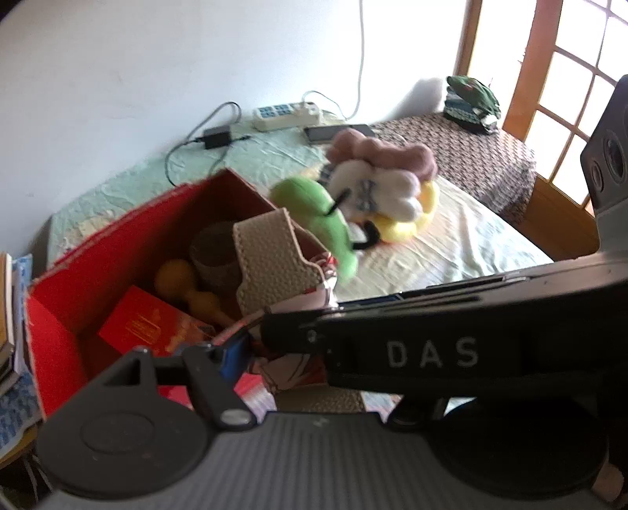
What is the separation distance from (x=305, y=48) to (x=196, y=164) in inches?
17.23

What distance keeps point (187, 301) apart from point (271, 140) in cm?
42.9

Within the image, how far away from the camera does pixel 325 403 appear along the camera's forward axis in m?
0.117

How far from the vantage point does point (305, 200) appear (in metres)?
0.279

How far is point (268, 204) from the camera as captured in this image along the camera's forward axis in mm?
268

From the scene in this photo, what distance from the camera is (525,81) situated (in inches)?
37.23

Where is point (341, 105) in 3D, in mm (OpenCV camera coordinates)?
(56, -499, 848)

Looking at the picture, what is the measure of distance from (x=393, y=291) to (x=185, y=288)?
0.249 m

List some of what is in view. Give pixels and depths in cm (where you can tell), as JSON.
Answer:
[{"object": "power strip", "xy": [286, 114], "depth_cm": 62.3}, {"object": "dark cup", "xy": [214, 251], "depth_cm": 34.6}, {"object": "phone", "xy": [332, 130]}, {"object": "red booklet", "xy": [137, 325], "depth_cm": 26.0}, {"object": "yellow gourd-shaped toy", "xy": [176, 274], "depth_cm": 30.0}, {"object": "plush toy", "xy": [376, 188], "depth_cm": 33.3}]

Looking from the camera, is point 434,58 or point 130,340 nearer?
point 130,340

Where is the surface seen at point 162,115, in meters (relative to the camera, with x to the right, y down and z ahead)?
(-0.358, -0.322, 0.517)

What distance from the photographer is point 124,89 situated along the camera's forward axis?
0.416 m

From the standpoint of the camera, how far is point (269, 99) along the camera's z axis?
0.676 m

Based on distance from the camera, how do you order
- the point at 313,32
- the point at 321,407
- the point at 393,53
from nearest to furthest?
the point at 321,407, the point at 313,32, the point at 393,53

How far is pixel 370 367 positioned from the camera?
0.200 ft

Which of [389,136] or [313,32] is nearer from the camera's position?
[313,32]

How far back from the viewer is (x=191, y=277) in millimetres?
310

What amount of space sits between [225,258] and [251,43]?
54.2 cm
